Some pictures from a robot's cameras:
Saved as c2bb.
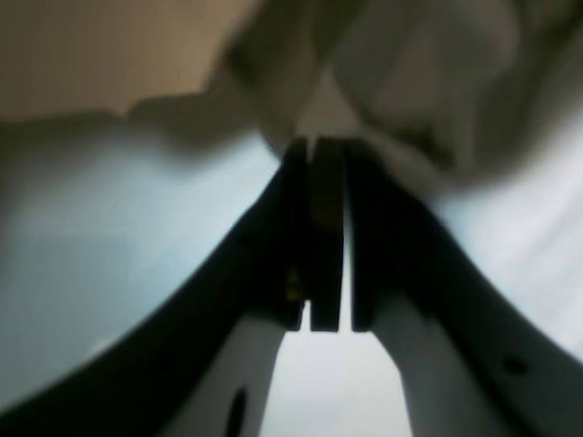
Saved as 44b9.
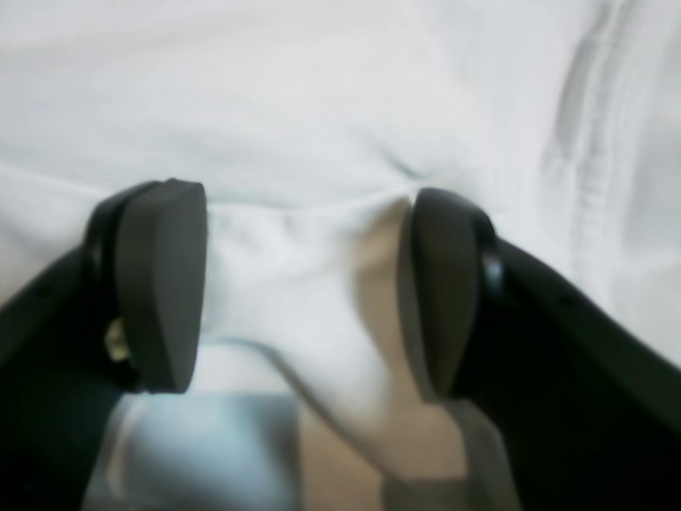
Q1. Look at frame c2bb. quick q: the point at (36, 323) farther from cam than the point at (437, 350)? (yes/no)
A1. yes

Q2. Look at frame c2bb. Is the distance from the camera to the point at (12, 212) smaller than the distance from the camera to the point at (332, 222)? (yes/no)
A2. no

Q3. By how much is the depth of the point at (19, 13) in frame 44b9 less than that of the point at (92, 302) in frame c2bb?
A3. 2.4 centimeters

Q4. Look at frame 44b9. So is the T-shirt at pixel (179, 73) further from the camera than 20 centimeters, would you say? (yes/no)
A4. no

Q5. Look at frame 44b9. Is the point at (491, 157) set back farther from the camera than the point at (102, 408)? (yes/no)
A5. yes

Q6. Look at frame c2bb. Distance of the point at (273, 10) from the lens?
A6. 11.8 centimeters

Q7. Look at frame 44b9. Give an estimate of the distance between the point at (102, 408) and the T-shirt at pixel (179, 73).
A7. 7.4 centimeters

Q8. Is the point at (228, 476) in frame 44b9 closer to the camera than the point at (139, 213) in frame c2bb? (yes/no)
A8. yes

